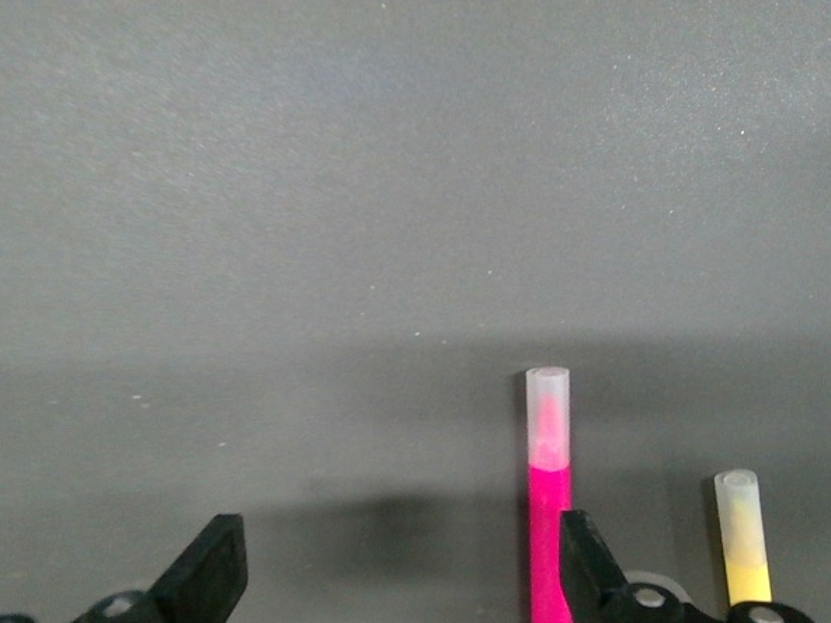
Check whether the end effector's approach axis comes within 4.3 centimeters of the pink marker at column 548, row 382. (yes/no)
No
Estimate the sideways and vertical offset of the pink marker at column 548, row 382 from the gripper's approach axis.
It's 5 centimeters right and 4 centimeters up.
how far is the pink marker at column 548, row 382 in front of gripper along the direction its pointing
About 4 centimeters, forward only.
